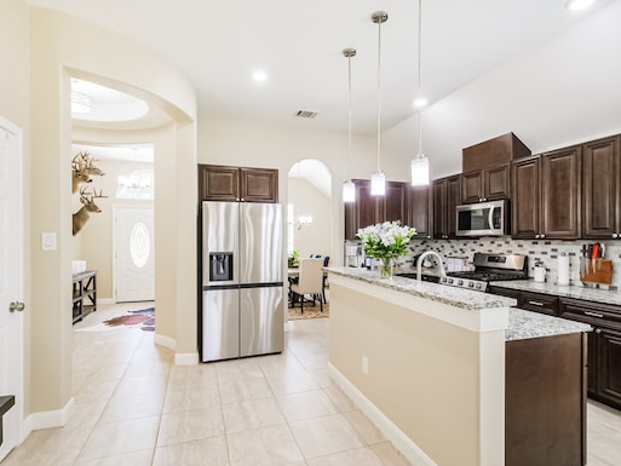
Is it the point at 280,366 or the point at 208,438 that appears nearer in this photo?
the point at 208,438

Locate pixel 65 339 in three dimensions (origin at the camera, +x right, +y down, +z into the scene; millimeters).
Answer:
(-1888, 825, 2733)

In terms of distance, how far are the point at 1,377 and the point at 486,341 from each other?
9.50ft

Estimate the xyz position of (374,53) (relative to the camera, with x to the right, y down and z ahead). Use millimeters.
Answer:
(580, -1609, 3142)

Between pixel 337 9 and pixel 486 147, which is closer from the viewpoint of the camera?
pixel 337 9

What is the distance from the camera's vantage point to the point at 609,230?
2.96 m

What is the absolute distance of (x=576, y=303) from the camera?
2954mm

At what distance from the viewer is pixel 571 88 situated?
3.10 metres

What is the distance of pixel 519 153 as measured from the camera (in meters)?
4.01

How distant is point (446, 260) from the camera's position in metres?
5.42

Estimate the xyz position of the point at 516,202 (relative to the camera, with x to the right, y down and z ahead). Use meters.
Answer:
(2.33, -0.34, 3.90)

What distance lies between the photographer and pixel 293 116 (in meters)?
4.82

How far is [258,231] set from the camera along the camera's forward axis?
4.17 metres

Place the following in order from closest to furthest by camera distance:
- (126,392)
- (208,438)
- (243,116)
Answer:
1. (208,438)
2. (126,392)
3. (243,116)

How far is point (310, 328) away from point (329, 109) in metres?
3.20

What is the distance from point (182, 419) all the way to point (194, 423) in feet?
0.42

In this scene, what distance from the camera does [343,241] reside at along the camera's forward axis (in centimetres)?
542

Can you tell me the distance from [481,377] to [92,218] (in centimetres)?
796

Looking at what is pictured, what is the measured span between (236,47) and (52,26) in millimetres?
1346

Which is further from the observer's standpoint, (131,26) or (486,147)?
(486,147)

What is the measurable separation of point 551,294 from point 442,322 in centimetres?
191

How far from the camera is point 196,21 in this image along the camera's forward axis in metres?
2.72

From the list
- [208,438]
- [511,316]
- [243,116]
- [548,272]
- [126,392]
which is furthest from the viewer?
[243,116]
